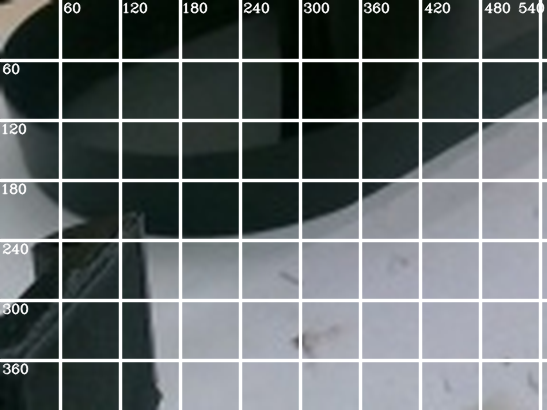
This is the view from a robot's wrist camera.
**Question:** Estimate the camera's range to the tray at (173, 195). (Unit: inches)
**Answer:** ~10 inches

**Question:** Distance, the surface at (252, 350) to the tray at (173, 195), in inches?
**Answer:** ~2 inches

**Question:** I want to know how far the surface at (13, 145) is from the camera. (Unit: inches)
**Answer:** ~12 inches

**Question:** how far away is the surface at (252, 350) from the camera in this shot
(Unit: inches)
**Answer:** ~8 inches

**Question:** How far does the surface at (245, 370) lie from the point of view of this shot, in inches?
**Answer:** ~8 inches

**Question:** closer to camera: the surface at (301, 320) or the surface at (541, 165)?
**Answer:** the surface at (301, 320)

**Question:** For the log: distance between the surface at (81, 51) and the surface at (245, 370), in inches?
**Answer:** ~7 inches

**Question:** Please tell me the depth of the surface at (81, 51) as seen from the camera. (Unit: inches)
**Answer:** ~13 inches

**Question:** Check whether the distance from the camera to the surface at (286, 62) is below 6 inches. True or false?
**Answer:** false

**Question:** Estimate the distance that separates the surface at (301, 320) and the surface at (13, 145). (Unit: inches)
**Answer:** ~6 inches

